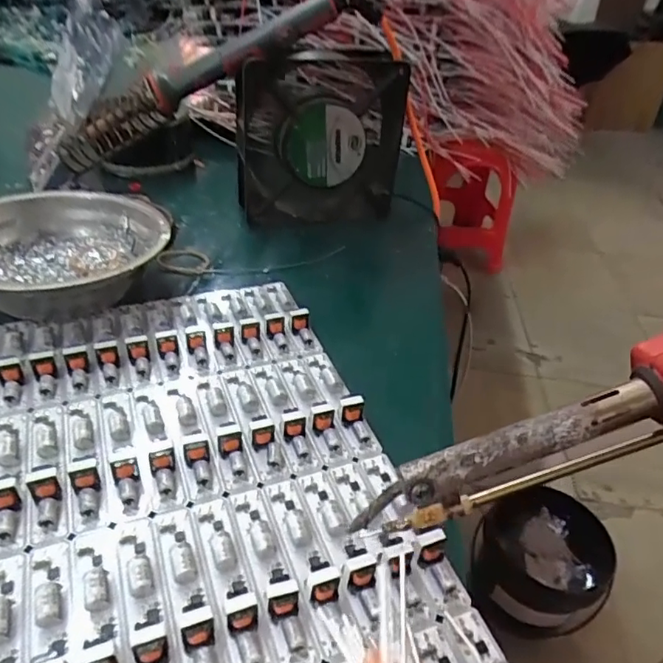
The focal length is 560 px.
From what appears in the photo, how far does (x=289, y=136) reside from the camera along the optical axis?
1.341 ft

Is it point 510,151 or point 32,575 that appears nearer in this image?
point 32,575

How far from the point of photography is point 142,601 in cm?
19.6

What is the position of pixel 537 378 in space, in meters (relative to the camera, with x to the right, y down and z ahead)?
(0.535, 0.122, 1.450)

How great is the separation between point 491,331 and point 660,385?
1.41 metres

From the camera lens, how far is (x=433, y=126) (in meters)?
0.61

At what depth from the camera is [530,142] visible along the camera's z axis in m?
0.61

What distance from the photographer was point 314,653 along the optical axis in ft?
0.62

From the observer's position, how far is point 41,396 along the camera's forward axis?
10.61 inches

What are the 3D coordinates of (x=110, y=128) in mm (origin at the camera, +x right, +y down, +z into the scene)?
(-159, -146, 400)

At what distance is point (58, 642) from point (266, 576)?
71 mm

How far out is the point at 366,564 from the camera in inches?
8.01

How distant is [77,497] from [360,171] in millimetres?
318

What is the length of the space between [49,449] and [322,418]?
0.12 meters

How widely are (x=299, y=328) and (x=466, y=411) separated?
1255 millimetres

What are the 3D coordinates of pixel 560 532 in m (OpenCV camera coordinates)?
(0.384, 0.338, 0.936)

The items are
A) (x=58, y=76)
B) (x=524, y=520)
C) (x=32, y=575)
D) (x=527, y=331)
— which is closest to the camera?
(x=32, y=575)

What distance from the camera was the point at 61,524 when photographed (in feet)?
0.72

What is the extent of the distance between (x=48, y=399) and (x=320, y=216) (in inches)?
10.09

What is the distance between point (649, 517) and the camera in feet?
3.71

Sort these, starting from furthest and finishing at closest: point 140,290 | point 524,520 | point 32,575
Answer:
point 524,520 → point 140,290 → point 32,575

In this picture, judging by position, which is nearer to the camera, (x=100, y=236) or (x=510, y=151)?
(x=100, y=236)

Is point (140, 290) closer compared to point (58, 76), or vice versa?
point (140, 290)
